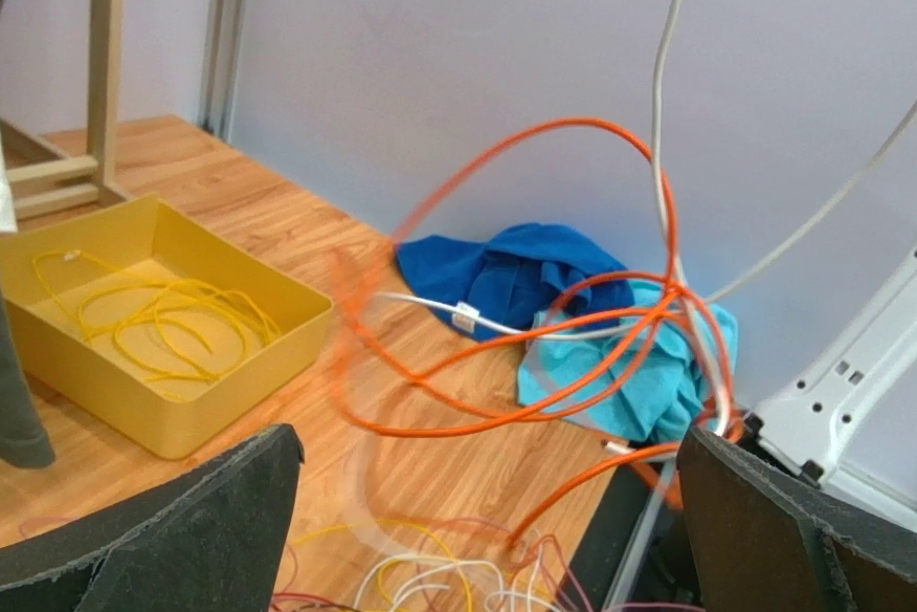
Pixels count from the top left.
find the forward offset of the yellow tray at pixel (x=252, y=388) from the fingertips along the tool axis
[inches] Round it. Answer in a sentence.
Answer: Projected onto the approach axis, the distance from the fingertips to the yellow tray at pixel (x=252, y=388) comes to 9 inches.
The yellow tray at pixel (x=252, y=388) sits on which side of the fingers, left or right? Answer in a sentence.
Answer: With the gripper as reference, the yellow tray at pixel (x=252, y=388) sits to the left.
